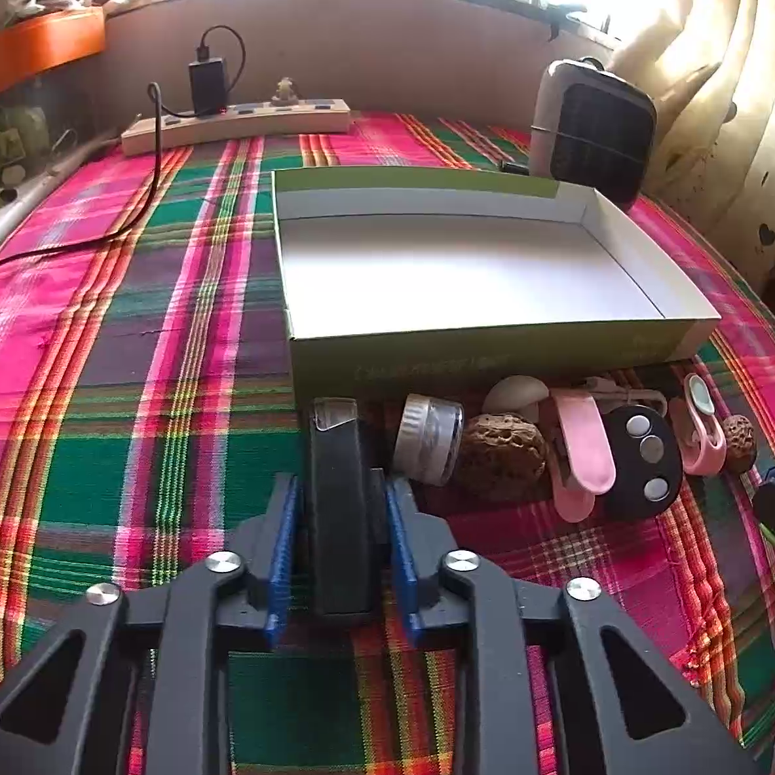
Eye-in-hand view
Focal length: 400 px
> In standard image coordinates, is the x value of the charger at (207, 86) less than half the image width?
yes
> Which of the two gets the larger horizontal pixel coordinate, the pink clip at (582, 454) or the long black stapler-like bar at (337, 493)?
the pink clip
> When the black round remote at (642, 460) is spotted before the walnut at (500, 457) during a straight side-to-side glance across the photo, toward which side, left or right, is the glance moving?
left
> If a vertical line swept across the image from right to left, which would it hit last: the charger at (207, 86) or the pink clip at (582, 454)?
the charger
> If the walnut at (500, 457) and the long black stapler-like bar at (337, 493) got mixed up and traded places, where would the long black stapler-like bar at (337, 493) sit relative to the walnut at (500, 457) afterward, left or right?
right
